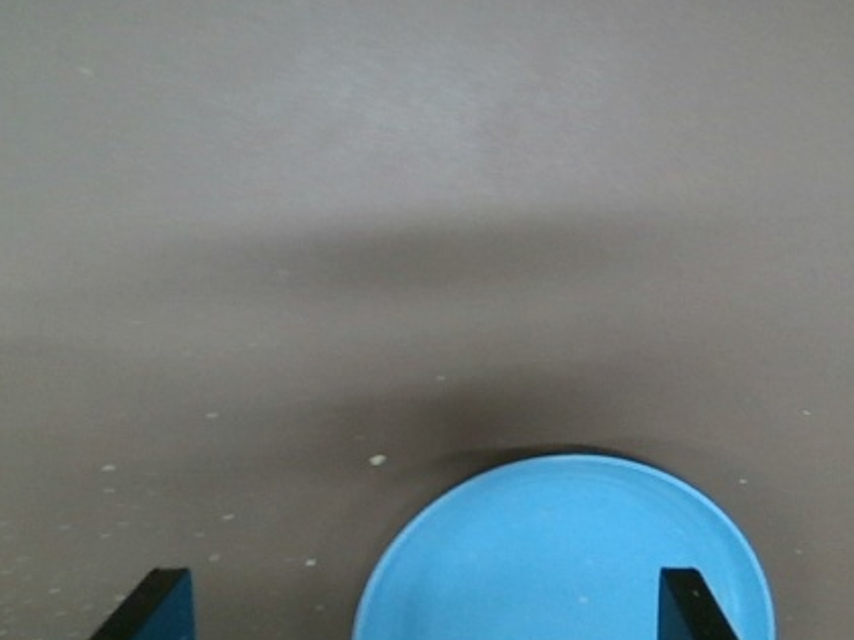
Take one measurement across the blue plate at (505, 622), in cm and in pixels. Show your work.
True size ≈ 19.5 cm
Edges: (358, 610), (771, 610)
Size in the image = 771 - 358 = 413 px
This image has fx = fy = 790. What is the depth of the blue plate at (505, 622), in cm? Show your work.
Depth = focal length × true size / size in the image = 790 × 19.5 / 413 = 37.3 cm
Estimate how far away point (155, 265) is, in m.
0.352
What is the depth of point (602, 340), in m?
0.369
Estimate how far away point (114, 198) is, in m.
0.346
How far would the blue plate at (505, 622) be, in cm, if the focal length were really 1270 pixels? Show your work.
Depth = focal length × true size / size in the image = 1270 × 19.5 / 413 = 60.0 cm
